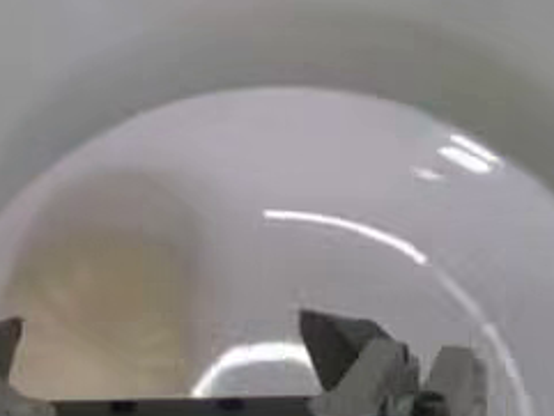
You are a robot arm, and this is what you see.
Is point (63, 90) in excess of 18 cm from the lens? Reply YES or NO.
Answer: YES
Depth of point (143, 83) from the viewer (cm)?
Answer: 34.0
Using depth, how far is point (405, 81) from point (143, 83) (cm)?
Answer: 11.9
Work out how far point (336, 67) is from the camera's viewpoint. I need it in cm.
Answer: 35.3
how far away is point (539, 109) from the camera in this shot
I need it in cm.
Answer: 36.3
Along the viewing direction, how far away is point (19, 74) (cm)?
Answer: 33.3
